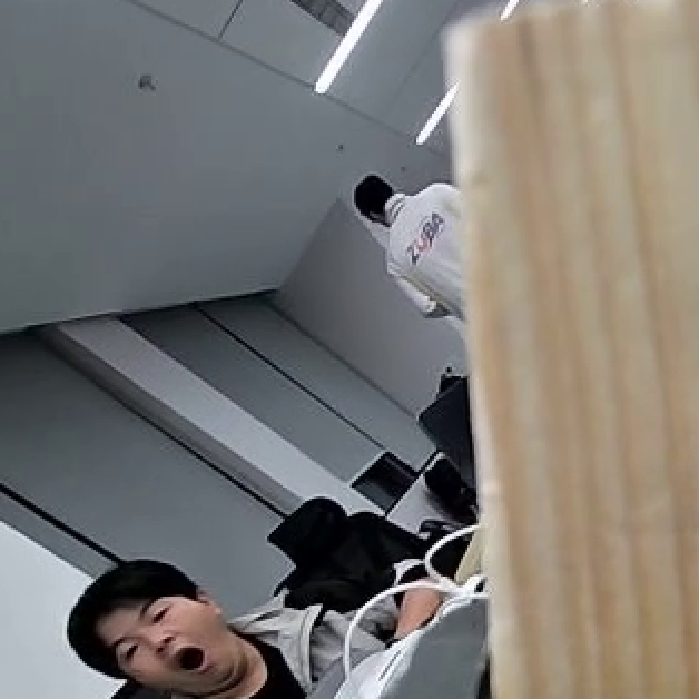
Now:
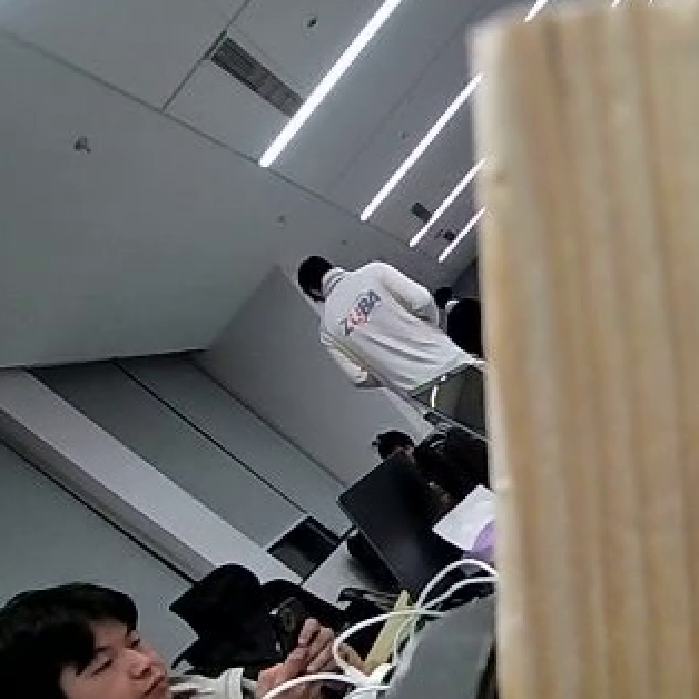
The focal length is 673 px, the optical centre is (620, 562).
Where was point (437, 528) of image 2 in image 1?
hidden
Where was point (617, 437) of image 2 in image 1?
moved
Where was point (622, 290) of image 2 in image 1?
moved
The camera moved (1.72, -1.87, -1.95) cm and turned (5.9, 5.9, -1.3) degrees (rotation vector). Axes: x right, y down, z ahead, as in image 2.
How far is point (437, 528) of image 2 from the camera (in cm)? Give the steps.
In image 1: hidden, so can't triangulate
Estimated depth ≈ 99.0 cm
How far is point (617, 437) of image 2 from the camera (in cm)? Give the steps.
In image 1: it moved, so can't triangulate
Estimated depth ≈ 6.3 cm
